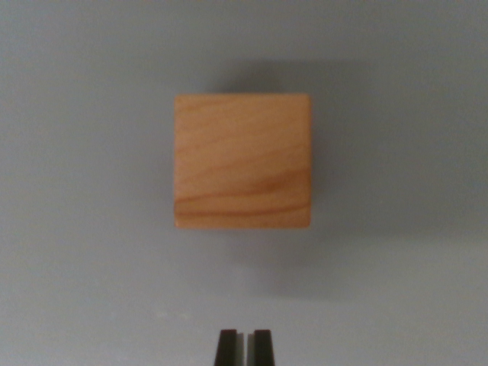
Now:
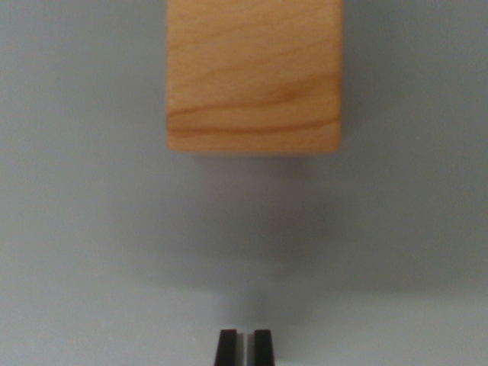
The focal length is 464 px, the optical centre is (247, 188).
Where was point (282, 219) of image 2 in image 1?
[269, 269]
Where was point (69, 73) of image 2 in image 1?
[91, 151]
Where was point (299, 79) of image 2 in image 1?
[277, 174]
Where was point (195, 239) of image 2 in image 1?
[196, 287]
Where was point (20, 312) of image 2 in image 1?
[50, 349]
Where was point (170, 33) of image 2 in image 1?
[177, 140]
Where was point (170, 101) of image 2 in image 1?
[177, 191]
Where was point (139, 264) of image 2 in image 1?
[149, 308]
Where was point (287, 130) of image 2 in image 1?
[268, 214]
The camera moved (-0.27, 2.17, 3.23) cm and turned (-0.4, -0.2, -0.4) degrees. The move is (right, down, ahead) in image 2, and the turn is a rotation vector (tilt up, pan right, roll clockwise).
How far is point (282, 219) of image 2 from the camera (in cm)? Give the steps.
Same point in image 1: (269, 269)
Lens distortion: small
With the camera's turn undone = (269, 269) rotated by (0.4, 0.2, 0.4) degrees = (270, 266)
Disparity in y = 266 − 219 = 47 px
Pixels from centre = 266 − 188 = 78 px
Depth = (focal length × move down − pixels from centre × move ahead) ÷ disparity = (464 × 2.17 − 78 × 3.23) ÷ 47 = (1006.88 − 251.94) ÷ 47 = 754.94 ÷ 47 = 16.1 cm
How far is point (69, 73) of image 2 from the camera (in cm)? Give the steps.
Same point in image 1: (91, 151)
Lens distortion: small
With the camera's turn undone = (91, 151) rotated by (0.4, 0.2, 0.4) degrees = (93, 147)
Disparity in y = 147 − 73 = 74 px
Pixels from centre = 147 − 188 = -41 px
Depth = (focal length × move down − pixels from centre × move ahead) ÷ disparity = (464 × 2.17 − (-41) × 3.23) ÷ 74 = (1006.88 − (-132.43)) ÷ 74 = 1139.31 ÷ 74 = 15.4 cm
